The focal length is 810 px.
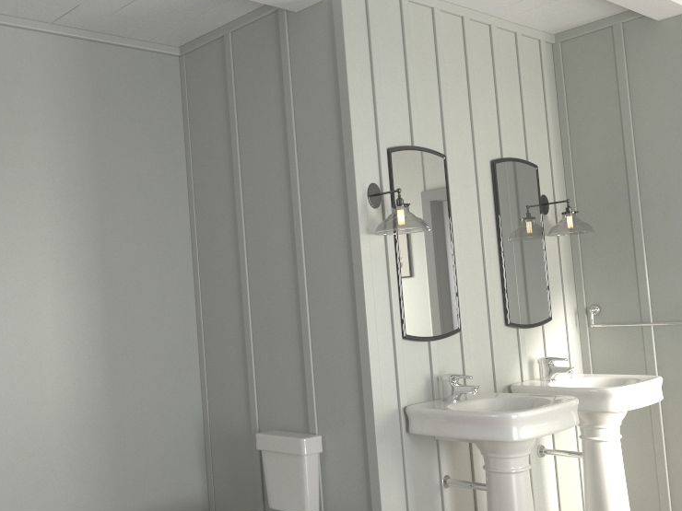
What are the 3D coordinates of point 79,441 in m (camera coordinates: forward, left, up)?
(3.67, 1.21, -0.87)

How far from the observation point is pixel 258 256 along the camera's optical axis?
12.8ft

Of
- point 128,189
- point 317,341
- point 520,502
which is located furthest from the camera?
point 128,189

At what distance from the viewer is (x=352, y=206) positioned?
3.47 metres

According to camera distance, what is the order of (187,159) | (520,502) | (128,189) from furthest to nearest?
(187,159)
(128,189)
(520,502)

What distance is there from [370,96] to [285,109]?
412 millimetres

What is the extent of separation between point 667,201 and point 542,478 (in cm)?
155

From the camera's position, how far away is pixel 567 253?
4.70 m

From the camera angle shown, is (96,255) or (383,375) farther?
(96,255)

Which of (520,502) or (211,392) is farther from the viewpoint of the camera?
(211,392)

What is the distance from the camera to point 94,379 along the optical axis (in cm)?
376

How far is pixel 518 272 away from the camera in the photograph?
4.29 meters

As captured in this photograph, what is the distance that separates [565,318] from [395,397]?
58.5 inches

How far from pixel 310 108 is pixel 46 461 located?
78.2 inches

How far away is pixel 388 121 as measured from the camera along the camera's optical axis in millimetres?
3666

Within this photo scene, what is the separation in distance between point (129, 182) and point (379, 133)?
130 centimetres

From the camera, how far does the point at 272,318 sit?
3.84 metres

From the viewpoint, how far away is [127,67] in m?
4.06

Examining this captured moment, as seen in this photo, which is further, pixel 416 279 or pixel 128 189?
pixel 128 189

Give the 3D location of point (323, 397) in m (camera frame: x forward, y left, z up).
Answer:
(3.62, 0.08, -0.63)

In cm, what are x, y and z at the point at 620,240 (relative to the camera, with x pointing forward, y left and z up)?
(457, -148, 8)

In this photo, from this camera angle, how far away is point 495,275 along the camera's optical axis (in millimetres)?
4165

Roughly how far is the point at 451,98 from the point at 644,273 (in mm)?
1415
